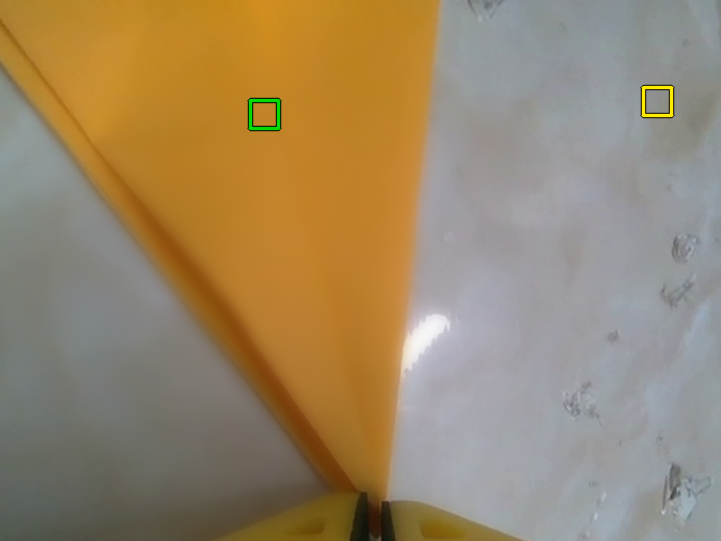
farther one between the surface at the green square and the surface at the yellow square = surface at the yellow square
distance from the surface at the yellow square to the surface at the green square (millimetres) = 92
